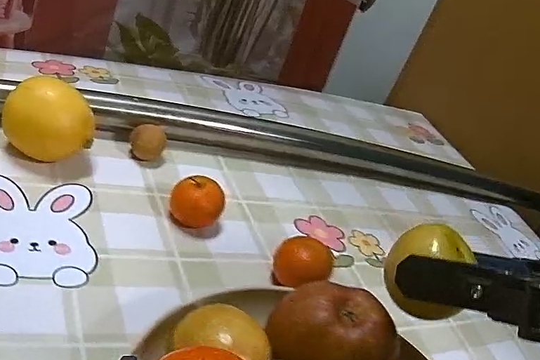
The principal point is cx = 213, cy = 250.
What translation vector, in centimetres, points from the camera to the lemon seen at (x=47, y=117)? Axes: x right, y down, z forward.
Answer:
(-9.3, -7.7, 30.8)
